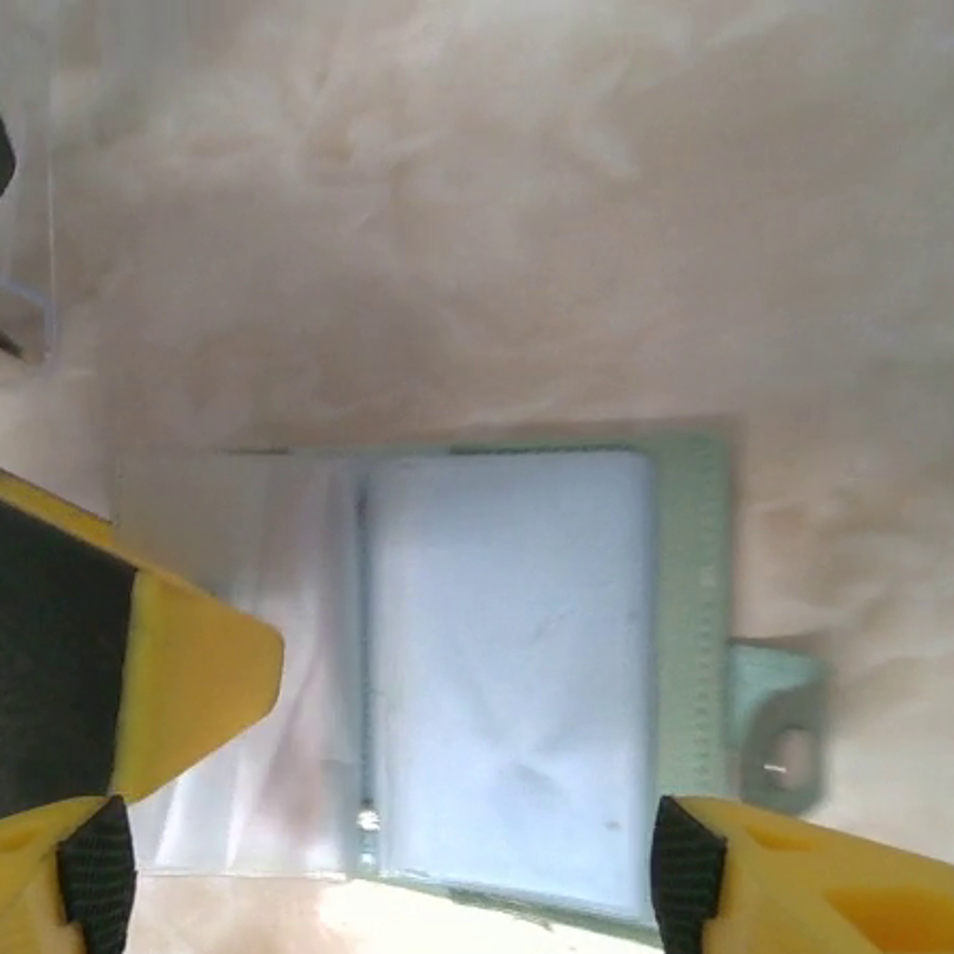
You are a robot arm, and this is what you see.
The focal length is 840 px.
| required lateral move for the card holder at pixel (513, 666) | right |
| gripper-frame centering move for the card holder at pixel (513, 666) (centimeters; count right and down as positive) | [2.6, 3.4] |
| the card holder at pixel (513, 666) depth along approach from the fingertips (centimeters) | 7.9 |
